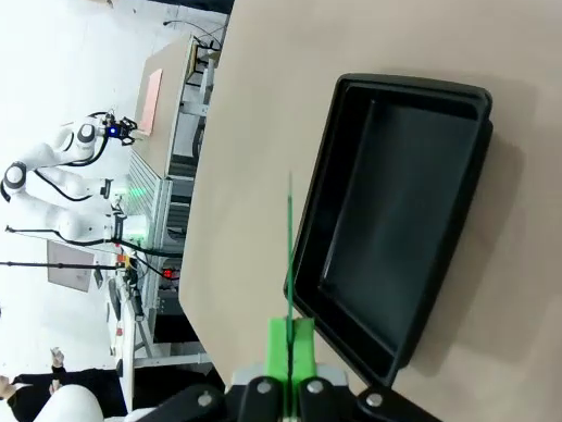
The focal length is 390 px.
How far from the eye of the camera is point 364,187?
0.296 meters

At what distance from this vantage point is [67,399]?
1.863 feet

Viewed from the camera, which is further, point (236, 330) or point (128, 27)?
point (128, 27)

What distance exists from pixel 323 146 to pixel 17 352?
11.693 feet

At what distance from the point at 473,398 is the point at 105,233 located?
1.609 metres

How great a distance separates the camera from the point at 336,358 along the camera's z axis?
0.997ft

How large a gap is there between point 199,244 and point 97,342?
311.1 centimetres

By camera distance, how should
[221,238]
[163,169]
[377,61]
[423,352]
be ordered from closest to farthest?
[423,352] → [377,61] → [221,238] → [163,169]

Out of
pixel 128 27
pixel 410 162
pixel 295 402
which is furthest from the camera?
pixel 128 27

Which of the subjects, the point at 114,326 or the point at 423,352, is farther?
the point at 114,326

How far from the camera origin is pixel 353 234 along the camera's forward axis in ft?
0.991

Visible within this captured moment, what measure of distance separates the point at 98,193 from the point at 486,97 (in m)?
2.438

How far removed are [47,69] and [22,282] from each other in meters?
1.700

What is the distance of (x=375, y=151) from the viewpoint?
290 millimetres

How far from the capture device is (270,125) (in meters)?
0.443

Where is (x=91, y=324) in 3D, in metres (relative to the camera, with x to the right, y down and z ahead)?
(-1.663, 0.973, 3.027)

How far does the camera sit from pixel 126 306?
1753 mm

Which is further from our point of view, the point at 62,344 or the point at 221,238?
the point at 62,344

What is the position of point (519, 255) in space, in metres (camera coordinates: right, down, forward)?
(0.129, 0.022, 0.183)

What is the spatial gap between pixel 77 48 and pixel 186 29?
89.9 centimetres

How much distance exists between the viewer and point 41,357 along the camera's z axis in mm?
2813

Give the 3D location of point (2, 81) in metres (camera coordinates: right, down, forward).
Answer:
(-2.115, -1.030, 2.316)

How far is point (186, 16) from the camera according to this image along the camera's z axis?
113.70 inches
